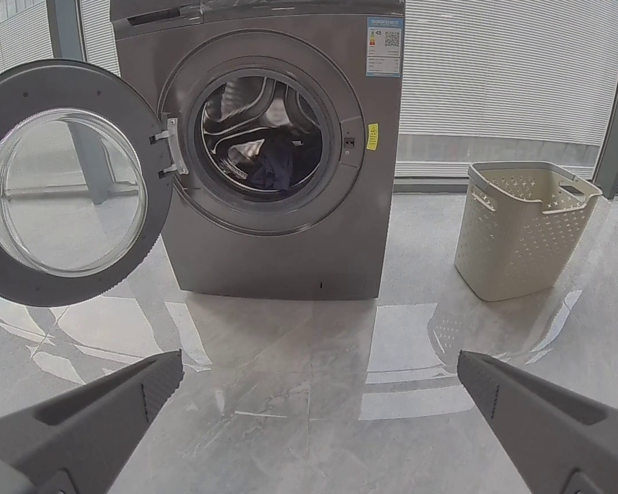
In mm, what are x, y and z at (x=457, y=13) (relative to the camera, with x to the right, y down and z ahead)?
(630, -959, 921)

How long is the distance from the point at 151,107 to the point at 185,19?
0.201 metres

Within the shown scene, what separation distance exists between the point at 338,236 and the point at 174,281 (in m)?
0.577

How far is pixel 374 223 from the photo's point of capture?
680mm

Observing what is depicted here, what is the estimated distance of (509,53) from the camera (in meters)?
1.002

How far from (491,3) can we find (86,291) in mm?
1700

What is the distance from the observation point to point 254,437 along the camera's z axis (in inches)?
21.73

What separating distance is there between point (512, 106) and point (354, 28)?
1.208 metres

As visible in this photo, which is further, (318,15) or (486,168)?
(486,168)

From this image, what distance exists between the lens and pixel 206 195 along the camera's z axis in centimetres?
67.0

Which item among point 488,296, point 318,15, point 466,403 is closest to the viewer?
point 318,15

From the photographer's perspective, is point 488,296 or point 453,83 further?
point 453,83

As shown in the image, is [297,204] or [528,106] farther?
[528,106]

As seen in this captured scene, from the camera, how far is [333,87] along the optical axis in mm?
508

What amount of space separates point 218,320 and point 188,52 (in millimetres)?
663

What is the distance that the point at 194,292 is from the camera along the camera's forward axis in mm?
869

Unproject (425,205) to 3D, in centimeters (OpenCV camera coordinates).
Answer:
(53.2, -18.3, 129.2)

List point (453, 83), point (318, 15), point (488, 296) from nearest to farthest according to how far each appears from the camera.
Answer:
point (318, 15)
point (488, 296)
point (453, 83)

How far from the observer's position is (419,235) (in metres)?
1.108

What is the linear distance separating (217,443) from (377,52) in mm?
819

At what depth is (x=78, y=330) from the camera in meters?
0.742

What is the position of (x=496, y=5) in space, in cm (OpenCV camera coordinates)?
(81.7, -101.4, 87.5)

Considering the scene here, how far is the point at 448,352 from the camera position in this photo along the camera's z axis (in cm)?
68.8
